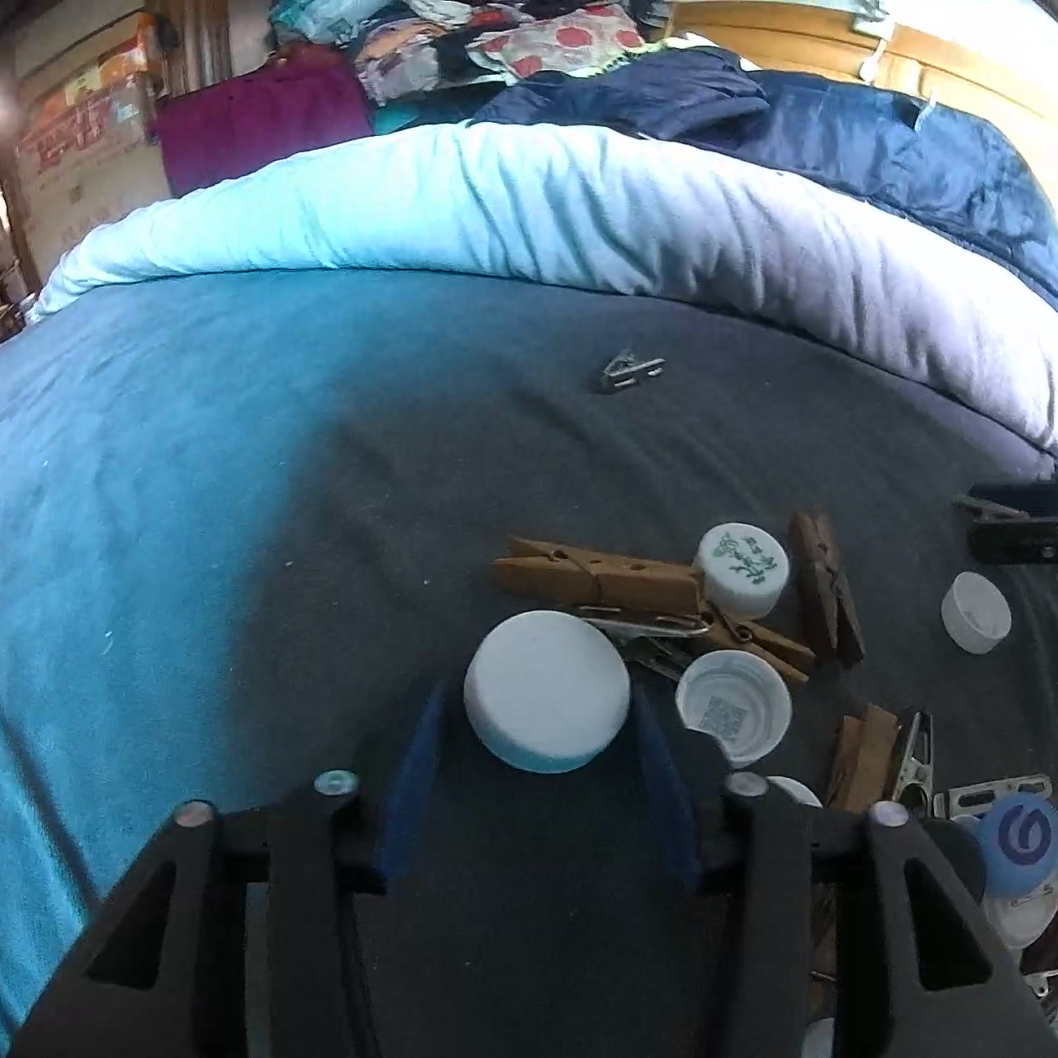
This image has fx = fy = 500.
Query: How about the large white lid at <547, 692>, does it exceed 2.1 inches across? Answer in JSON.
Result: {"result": false}
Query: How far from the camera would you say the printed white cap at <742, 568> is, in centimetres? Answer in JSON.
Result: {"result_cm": 13.7}
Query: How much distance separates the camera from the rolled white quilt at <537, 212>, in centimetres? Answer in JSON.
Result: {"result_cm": 26.5}
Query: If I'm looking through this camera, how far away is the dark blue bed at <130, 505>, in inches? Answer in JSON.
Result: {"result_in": 6.4}
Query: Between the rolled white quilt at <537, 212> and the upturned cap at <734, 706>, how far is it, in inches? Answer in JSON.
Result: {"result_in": 11.9}
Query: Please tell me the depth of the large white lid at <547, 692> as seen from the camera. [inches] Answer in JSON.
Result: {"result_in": 4.3}
